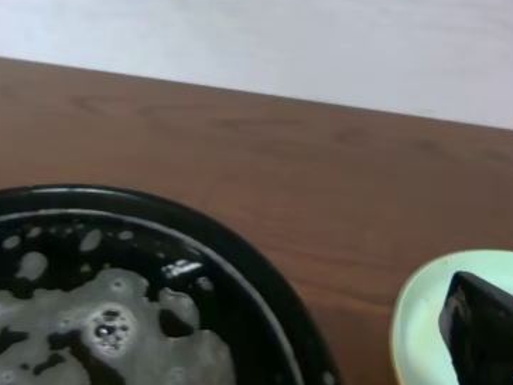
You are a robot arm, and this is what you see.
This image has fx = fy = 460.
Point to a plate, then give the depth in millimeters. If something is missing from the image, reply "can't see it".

(423, 324), 282 millimetres

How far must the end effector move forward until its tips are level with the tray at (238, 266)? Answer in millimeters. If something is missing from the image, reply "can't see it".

182

